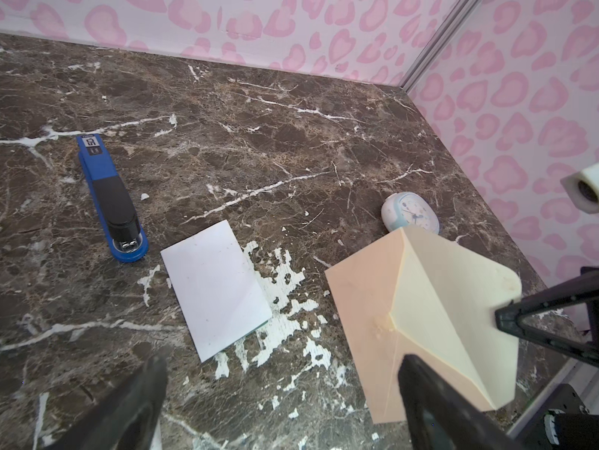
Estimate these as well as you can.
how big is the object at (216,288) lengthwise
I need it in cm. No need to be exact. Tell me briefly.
The length of the object at (216,288) is about 12 cm.
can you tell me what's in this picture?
a dark marble-patterned surface with a blue stapler, a white rectangular pad or stack of paper, a small round clock and some pale folded paper held by a black gripper, with pink heart-patterned walls behind.
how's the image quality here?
it's fairly clear and evenly lit, though the dark shapes along the bottom edge are blurry.
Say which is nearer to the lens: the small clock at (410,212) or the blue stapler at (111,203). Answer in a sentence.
Measured from the camera, the closer of the small clock at (410,212) and the blue stapler at (111,203) is the blue stapler.
